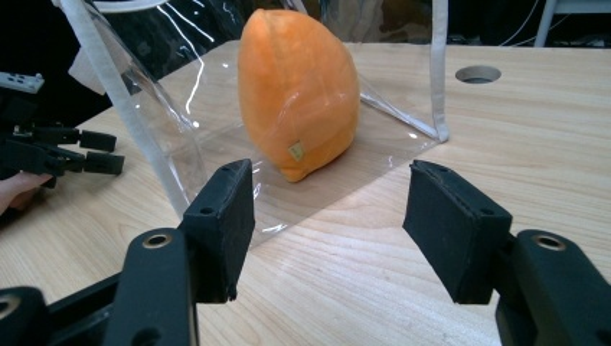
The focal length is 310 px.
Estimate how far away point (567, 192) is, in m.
0.23
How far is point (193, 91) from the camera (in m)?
0.53
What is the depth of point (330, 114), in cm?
25.7
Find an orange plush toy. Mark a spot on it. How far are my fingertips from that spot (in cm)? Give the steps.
Where the fingertips would meet: at (329, 191), depth ≈ 11.2 cm
Orange plush toy: at (299, 94), depth ≈ 24.0 cm
Forward = object depth - fingertip depth = 24.0 - 11.2 = 12.8 cm
Right of the fingertips ≈ -1.3 cm
Down from the fingertips ≈ -6.6 cm
Total distance = √(forward² + right² + down²) = √(12.8² + (-1.3)² + (-6.6)²) = 14.5 cm
